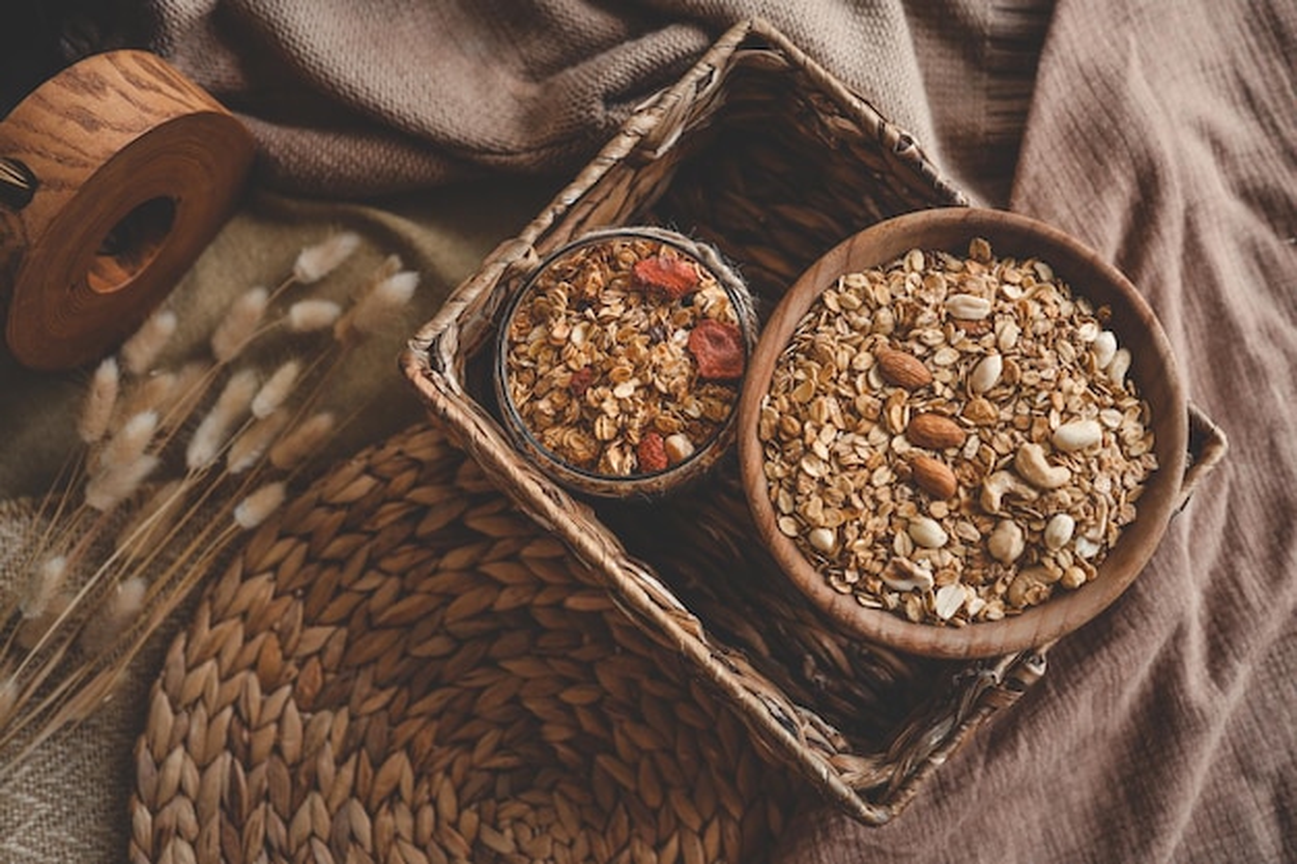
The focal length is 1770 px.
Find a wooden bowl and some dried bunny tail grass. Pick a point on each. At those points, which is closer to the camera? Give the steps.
Wooden bowl: at (1140, 369), depth ≈ 63.3 cm
Dried bunny tail grass: at (220, 419), depth ≈ 72.3 cm
Depths: 63.3 < 72.3
Answer: wooden bowl
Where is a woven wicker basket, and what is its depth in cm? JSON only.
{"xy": [701, 543], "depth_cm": 71.7}
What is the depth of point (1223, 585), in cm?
71.8
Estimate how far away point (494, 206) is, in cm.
76.1
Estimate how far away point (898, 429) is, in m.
0.627
